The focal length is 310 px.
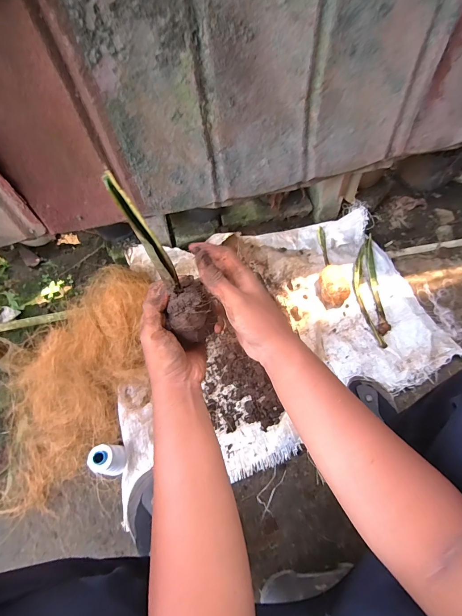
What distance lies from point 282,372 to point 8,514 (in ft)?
2.232

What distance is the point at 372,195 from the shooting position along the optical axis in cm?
95.7

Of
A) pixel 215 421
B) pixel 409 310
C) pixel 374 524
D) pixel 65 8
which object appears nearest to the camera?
pixel 374 524

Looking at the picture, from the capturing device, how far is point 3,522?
0.631m

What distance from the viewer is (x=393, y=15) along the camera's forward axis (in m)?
0.501

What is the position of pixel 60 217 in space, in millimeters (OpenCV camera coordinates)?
(-356, -190, 655)

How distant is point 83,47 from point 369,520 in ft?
2.225

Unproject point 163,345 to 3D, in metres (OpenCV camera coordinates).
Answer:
(-0.072, 0.040, 0.334)

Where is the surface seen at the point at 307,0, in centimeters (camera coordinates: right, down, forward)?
(11.2, -45.0, 45.7)

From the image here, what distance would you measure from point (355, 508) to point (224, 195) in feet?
1.971

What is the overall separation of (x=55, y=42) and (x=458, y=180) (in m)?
1.124

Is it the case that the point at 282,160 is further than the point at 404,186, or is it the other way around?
the point at 404,186

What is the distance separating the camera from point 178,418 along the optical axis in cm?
34.1

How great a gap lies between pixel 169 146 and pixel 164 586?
638 millimetres

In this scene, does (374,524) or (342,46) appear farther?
(342,46)

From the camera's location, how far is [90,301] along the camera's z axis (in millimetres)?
745

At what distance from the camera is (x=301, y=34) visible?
1.612 feet

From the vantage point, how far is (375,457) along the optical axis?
0.296 metres

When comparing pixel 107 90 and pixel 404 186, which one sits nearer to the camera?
pixel 107 90

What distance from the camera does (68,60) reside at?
44.7 centimetres

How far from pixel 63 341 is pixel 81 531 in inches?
15.45

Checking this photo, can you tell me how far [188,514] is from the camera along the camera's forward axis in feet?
1.014

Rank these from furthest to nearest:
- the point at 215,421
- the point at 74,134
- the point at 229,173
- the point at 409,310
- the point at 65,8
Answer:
the point at 409,310
the point at 215,421
the point at 229,173
the point at 74,134
the point at 65,8
